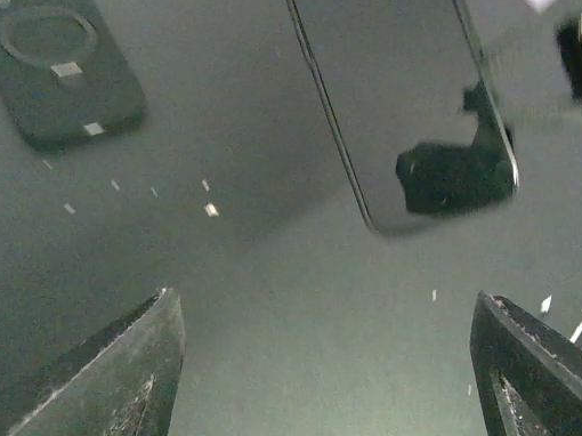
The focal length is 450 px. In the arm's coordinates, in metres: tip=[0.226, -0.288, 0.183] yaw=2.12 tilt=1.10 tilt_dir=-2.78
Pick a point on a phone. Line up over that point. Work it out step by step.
Phone: at (69, 87)
Going straight down, the gripper lands at: (212, 410)
Error right in the picture ≈ -0.121 m
Error up in the picture ≈ 0.175 m
Picture right, in the arm's axes = (cos(yaw), sin(yaw)) = (cos(2.12), sin(2.12)) = (-0.522, 0.853)
Picture up, in the arm's axes = (-sin(yaw), cos(yaw)) = (-0.853, -0.522)
Move = error right * picture right + error up * picture up = -0.121 * (-0.522, 0.853) + 0.175 * (-0.853, -0.522) = (-0.086, -0.195) m
New position = tip + move = (0.226, -0.288) + (-0.086, -0.195) = (0.140, -0.483) m
Distance to move = sqrt((-0.086)^2 + (-0.195)^2) = 0.213 m
Lined up before the move (within 0.02 m)? 0.213 >= 0.02, so no
